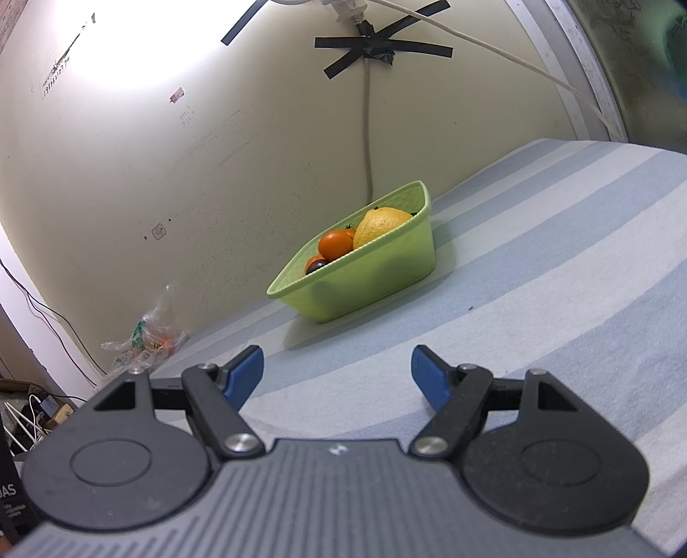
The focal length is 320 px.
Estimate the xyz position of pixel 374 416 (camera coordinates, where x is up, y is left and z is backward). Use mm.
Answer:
(-77, -20, -168)

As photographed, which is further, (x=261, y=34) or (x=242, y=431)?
(x=261, y=34)

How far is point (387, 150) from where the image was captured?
1.523 feet

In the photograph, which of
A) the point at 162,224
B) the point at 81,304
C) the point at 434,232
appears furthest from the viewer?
the point at 81,304

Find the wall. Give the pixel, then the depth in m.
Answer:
(415,100), 0.425 m

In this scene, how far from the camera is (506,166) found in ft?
1.286

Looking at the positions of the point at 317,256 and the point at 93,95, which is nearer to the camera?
the point at 317,256

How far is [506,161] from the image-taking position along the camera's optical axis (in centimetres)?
41.5

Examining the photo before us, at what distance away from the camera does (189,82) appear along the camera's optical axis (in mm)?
436

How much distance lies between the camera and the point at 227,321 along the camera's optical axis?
0.571 m

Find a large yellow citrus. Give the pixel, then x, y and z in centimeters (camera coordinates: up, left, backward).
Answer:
(380, 223), at (4.5, -3.5, -26.3)

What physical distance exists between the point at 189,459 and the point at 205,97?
1.828 feet

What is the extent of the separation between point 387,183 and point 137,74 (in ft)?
1.712

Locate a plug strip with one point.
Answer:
[47, 408]

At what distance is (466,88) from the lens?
404 millimetres

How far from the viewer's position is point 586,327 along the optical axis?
12.2cm

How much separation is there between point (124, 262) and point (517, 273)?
721 millimetres

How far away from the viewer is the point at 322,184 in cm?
49.8

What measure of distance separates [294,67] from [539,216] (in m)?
0.410

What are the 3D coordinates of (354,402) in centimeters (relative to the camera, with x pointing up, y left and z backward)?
(-7.6, -1.0, -18.7)
